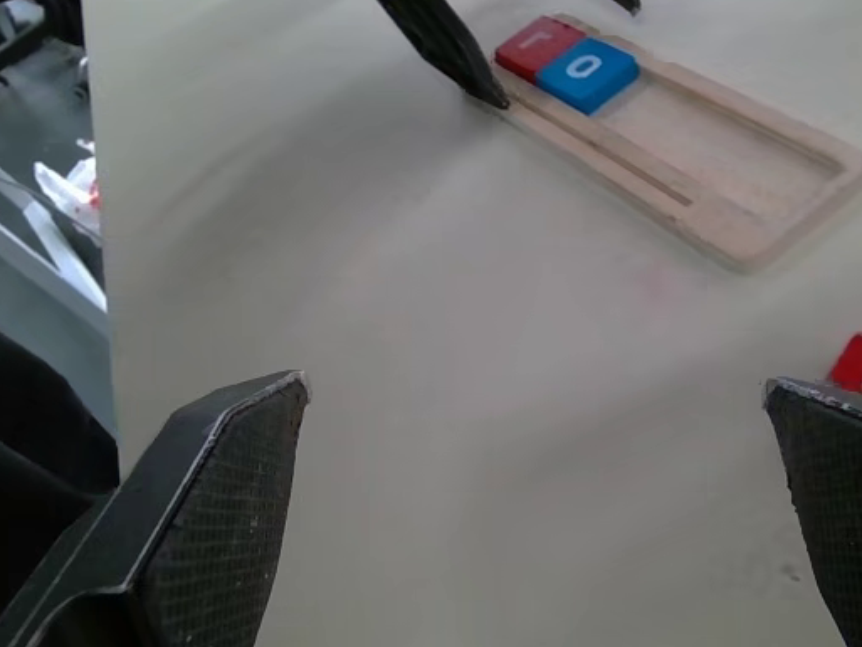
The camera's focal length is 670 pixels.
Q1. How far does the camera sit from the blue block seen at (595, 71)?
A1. 0.265 metres

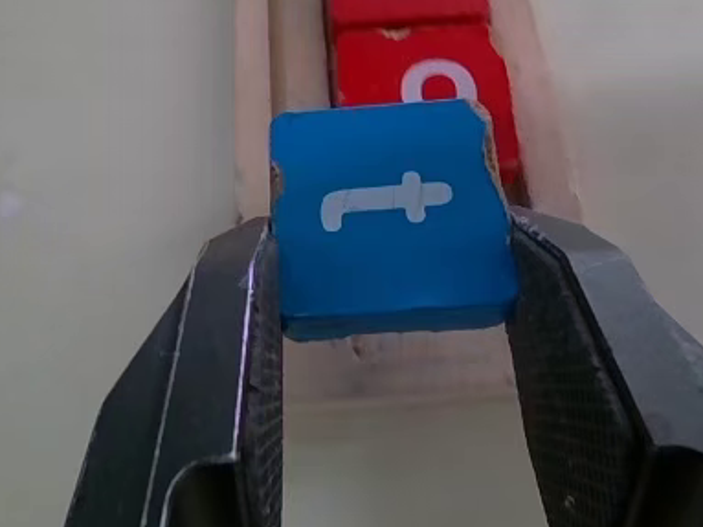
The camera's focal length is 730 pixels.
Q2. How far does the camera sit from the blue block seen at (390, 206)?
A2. 0.096 metres

